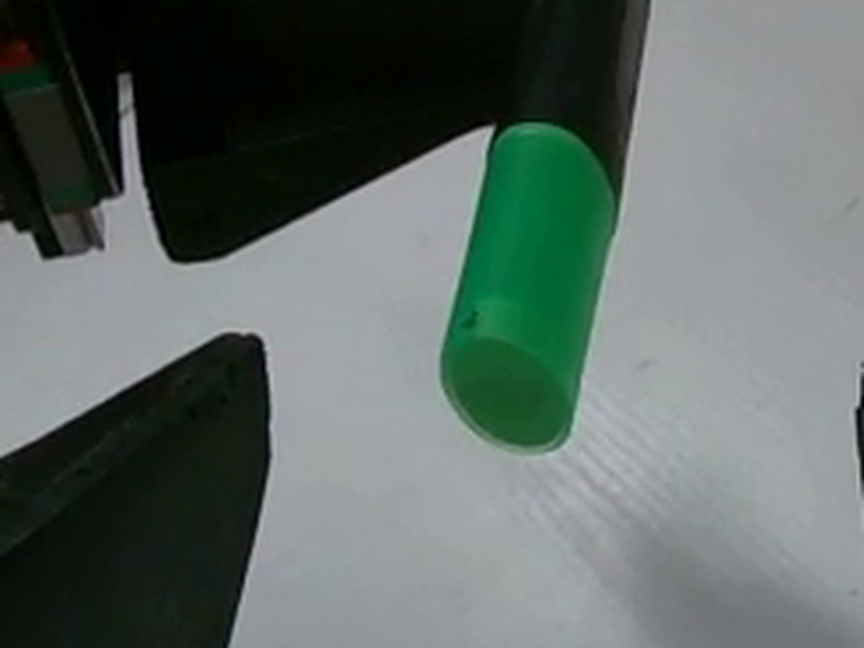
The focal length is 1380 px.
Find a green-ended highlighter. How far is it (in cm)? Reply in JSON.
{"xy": [515, 355], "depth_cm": 15.7}
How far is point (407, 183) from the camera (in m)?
0.61
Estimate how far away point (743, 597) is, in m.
0.49
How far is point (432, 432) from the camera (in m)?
0.55
